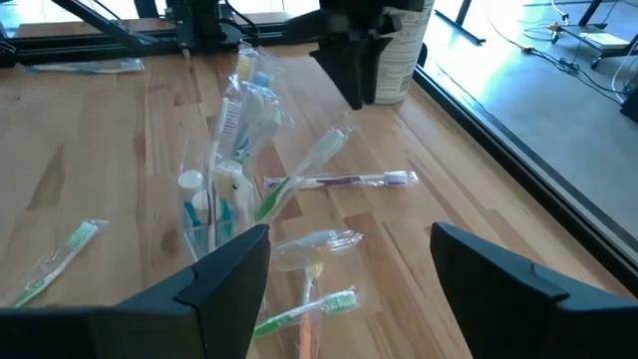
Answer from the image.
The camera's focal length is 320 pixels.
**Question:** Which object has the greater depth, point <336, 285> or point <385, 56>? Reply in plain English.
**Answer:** Point <385, 56>, it's more distant.

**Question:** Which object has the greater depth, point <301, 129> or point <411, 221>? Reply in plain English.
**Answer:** Point <301, 129>, it's more distant.

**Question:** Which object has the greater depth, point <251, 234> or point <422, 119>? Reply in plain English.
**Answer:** Point <422, 119>, it's more distant.

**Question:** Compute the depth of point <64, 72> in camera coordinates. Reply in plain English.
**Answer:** Depth: 0.553m.

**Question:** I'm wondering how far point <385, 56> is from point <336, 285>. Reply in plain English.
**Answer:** approx 0.364m

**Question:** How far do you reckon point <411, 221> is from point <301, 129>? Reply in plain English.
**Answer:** approx 0.225m

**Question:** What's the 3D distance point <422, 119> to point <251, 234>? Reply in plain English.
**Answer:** They're about 0.517m apart.

